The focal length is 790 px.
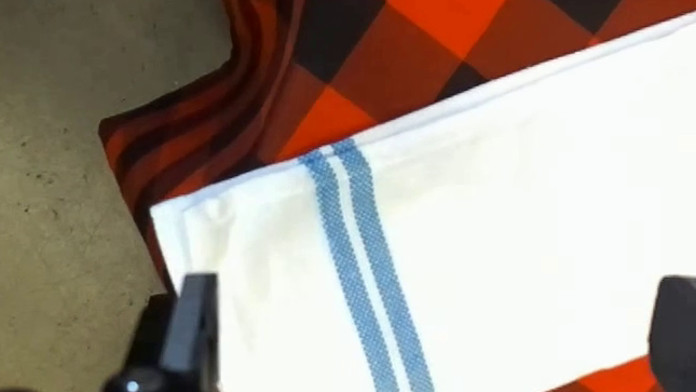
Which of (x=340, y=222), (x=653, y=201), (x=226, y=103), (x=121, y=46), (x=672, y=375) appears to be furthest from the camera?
(x=121, y=46)

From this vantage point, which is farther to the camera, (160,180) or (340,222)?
(160,180)

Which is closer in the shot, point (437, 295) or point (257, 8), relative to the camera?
point (437, 295)

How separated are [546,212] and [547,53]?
0.07 m

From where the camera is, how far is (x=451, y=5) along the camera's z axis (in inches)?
12.91

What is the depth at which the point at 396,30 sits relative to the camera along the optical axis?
0.33 m

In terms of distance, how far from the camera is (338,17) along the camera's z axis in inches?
12.69

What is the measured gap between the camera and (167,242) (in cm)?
32.2

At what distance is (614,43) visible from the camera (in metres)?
0.34

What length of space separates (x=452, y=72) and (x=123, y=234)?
0.80m

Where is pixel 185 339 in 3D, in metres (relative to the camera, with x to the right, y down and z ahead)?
(-0.027, 0.024, 0.129)

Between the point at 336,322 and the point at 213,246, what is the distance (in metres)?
0.06

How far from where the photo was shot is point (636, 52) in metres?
0.34

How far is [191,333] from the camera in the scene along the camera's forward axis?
0.13 m

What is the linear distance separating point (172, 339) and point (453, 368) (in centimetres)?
23.4

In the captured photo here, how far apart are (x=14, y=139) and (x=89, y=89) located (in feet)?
0.38

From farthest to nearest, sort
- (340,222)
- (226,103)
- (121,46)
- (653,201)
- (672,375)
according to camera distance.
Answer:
(121,46) > (226,103) > (653,201) > (340,222) > (672,375)

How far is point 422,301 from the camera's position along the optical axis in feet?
1.12

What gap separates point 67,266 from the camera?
1036mm

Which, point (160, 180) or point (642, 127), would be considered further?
point (160, 180)

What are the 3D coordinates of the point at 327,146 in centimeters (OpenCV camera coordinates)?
(-0.9, -2.0, 32.2)

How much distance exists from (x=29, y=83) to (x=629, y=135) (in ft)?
2.74

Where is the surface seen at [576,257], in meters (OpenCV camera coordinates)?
(0.098, 0.027, 0.350)
